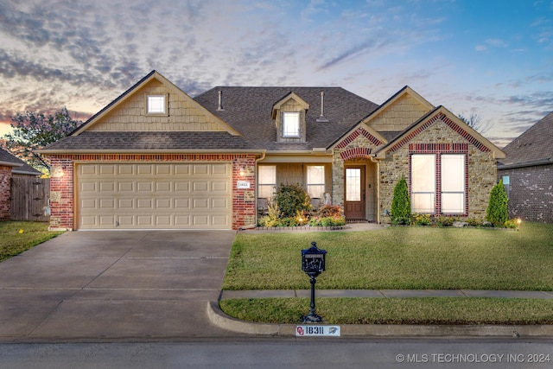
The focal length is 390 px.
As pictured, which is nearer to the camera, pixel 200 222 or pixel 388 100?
pixel 200 222

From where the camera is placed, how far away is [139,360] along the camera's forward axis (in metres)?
4.68

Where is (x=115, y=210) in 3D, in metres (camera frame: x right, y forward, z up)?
(-6.18, 14.81, -0.99)

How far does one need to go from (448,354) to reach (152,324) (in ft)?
13.6

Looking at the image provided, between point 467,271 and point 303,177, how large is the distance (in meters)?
10.4

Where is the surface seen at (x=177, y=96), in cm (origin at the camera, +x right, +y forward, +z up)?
(-392, 1531, 349)

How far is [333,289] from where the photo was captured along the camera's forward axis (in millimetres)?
7441

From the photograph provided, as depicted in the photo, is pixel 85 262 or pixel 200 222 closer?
pixel 85 262

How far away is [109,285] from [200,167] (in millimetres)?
7594

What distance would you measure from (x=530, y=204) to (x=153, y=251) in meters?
18.1

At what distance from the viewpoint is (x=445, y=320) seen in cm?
567

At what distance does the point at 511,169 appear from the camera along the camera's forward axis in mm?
20922

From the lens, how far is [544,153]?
1855 cm

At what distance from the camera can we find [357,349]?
505cm

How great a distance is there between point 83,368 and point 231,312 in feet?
7.21

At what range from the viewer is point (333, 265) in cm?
924

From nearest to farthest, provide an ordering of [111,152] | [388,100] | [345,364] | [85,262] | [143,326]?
[345,364] → [143,326] → [85,262] → [111,152] → [388,100]

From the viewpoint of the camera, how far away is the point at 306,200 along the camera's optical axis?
1586cm

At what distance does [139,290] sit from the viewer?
24.6ft

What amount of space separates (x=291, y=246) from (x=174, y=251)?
11.1 ft

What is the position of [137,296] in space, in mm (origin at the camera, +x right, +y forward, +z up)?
(-2559, 7125, -2073)

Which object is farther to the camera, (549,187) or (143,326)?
(549,187)

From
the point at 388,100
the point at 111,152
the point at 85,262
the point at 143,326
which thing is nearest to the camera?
the point at 143,326
